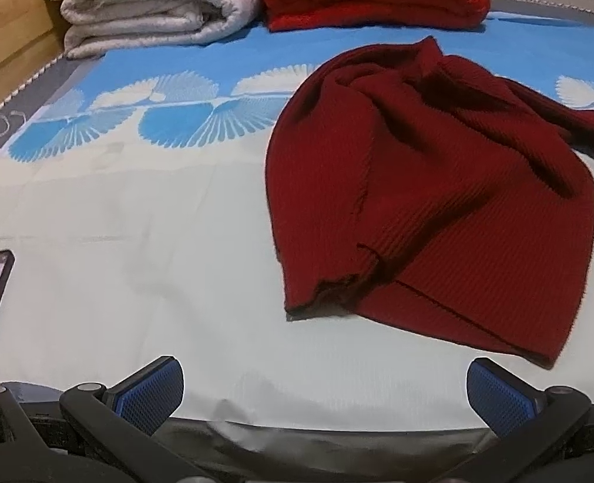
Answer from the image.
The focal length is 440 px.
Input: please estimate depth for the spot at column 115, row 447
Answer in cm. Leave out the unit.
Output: 6.9
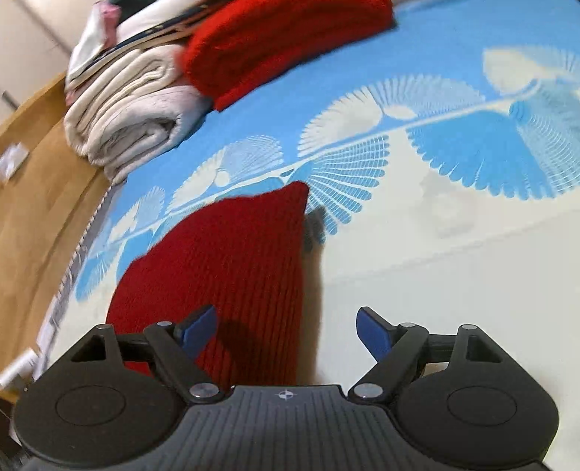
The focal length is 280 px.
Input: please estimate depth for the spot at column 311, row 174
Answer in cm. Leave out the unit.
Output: 32.1
